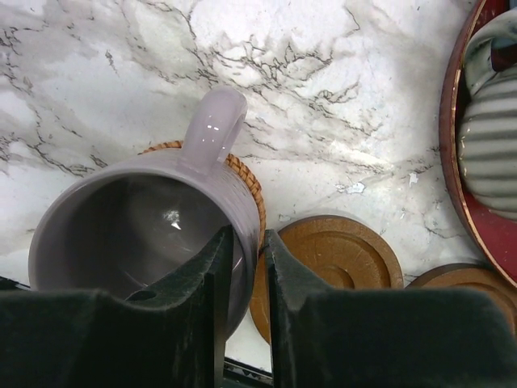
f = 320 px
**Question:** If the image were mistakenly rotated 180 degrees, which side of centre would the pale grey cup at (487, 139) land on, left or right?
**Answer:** Left.

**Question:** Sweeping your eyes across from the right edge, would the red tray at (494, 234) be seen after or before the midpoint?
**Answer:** Before.

